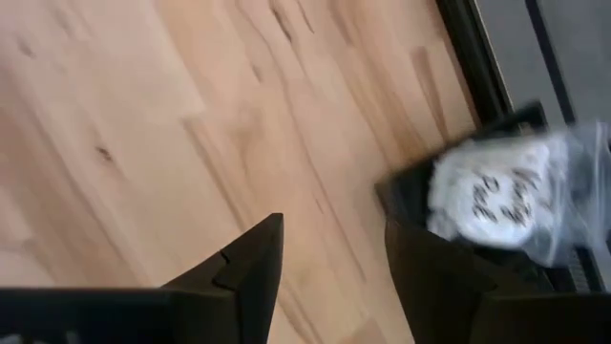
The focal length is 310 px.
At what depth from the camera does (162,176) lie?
0.215 m

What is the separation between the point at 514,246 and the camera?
0.792 ft

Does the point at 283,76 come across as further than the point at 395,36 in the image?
No

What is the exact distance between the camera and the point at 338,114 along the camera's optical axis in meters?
0.255

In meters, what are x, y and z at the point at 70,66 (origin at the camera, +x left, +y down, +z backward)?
(0.151, -0.068, -0.197)

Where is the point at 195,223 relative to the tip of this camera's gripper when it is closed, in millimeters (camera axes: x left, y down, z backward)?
(89, 17, -113)

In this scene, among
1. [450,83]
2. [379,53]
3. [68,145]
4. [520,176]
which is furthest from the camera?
[450,83]

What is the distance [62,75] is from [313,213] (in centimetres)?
19.5

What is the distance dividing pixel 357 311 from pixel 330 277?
0.041 meters

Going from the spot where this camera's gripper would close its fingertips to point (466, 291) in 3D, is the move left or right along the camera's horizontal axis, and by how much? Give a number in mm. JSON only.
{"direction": "right", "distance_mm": 21}

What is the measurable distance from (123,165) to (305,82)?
0.475ft

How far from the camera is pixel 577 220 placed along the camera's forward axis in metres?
0.249

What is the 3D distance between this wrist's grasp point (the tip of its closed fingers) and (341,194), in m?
0.149

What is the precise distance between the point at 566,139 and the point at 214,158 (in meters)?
0.271

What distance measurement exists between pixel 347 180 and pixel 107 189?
175 mm

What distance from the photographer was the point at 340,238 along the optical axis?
25.8cm

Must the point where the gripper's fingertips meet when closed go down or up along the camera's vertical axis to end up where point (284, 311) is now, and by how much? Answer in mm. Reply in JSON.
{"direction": "down", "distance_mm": 90}

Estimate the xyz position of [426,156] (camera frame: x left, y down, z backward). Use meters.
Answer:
(-0.110, -0.015, -0.282)

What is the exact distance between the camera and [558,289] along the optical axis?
31.3 cm

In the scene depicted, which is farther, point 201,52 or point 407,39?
point 407,39

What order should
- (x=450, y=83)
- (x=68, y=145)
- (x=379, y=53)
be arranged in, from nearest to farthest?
1. (x=68, y=145)
2. (x=379, y=53)
3. (x=450, y=83)

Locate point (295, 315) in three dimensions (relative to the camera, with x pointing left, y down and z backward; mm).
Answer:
(8, 113, -246)

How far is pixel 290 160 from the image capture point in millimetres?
243

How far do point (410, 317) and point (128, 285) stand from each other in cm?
19.7

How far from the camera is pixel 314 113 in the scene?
24.9 centimetres

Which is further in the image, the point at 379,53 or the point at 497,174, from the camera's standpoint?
the point at 379,53

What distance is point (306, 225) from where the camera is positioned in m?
0.248
